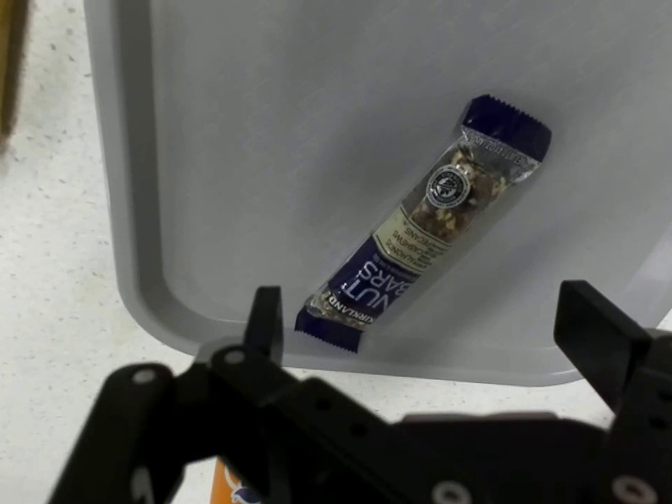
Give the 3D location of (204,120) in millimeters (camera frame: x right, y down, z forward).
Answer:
(-59, -59, 228)

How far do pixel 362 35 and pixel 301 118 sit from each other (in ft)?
0.14

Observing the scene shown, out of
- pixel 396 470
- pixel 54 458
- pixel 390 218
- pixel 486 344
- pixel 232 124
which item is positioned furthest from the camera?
pixel 54 458

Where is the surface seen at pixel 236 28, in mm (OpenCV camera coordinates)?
(-40, -91, 205)

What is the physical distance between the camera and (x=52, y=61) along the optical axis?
212mm

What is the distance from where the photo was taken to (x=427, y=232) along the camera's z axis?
248 mm

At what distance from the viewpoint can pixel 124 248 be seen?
252mm

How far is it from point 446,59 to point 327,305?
138mm

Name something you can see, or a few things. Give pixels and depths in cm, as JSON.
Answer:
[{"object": "grey plastic tray", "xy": [277, 141], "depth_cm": 23.6}]

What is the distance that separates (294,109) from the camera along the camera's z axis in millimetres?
227

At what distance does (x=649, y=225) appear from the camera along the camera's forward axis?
0.28m

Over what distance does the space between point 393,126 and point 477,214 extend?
58 millimetres

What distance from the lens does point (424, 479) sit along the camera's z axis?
2.83 inches

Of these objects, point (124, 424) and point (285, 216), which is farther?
point (285, 216)

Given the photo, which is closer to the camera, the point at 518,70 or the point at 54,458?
the point at 518,70

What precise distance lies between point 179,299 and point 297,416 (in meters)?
0.22

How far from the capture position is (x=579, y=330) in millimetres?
149

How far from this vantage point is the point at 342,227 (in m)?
0.27
